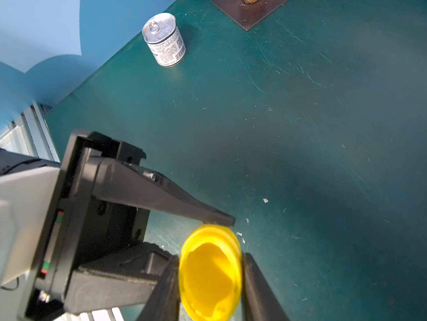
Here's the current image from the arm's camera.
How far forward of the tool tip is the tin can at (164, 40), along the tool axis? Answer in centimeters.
About 37.4 cm
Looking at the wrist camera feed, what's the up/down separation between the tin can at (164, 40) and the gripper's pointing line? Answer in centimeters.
11.6 cm up
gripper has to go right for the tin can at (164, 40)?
No
